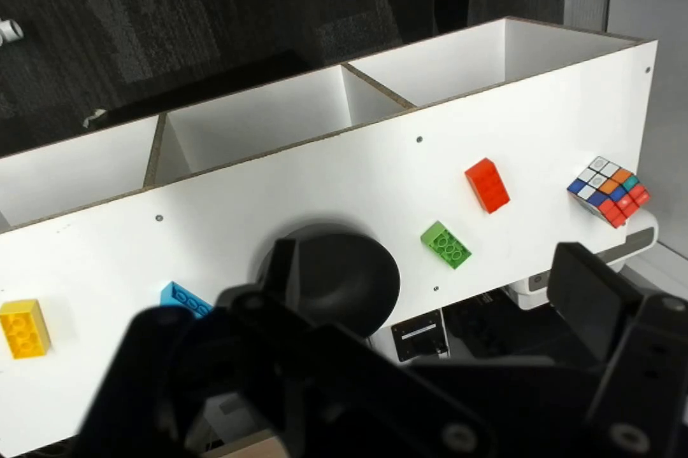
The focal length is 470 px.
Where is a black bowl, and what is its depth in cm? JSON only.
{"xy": [370, 266], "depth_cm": 54.5}
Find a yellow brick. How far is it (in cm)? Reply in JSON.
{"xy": [23, 328], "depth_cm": 49.0}
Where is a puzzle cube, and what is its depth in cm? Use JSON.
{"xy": [609, 191], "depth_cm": 59.2}
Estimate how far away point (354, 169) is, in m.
0.534
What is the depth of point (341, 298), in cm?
58.8
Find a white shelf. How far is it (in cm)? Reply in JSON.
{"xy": [309, 179], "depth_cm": 52.1}
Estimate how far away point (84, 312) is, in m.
0.516
